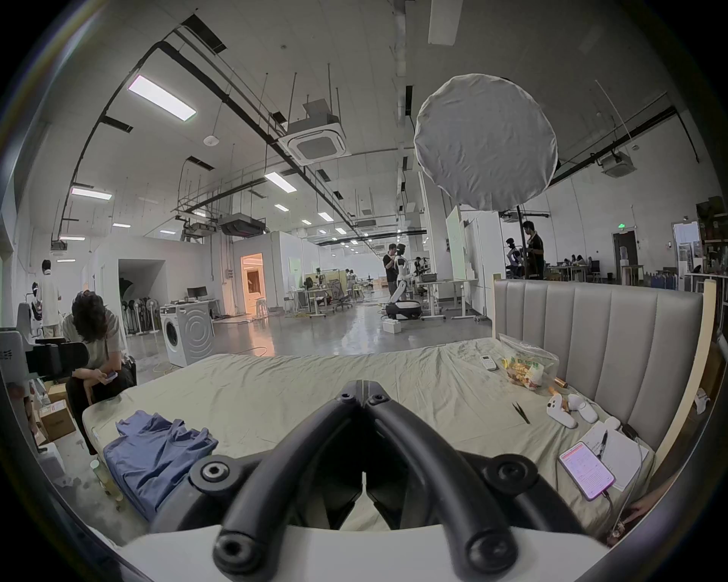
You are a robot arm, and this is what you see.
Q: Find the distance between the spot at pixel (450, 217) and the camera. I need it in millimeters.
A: The camera is 4264 mm from the spot at pixel (450, 217).
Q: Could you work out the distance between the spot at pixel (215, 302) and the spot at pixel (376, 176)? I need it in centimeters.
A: 769.0 cm
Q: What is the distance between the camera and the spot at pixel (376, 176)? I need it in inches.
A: That's 295.9 in.
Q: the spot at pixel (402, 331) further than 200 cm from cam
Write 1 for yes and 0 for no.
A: 1
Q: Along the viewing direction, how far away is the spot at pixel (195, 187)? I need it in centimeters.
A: 577.2 cm.
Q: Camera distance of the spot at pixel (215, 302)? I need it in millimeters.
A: Around 6658 mm.
